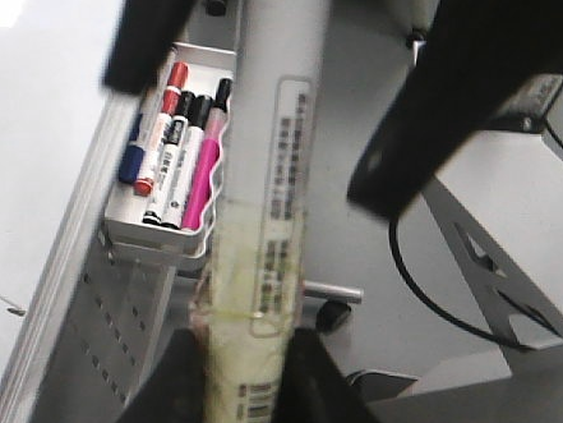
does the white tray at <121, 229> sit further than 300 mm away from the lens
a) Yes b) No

a

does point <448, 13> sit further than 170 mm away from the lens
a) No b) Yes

a

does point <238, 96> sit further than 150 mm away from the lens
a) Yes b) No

b

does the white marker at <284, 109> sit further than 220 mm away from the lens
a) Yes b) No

b

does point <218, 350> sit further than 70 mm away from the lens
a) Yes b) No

a

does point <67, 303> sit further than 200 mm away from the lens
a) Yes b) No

a

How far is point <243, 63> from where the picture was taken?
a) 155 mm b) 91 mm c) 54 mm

b

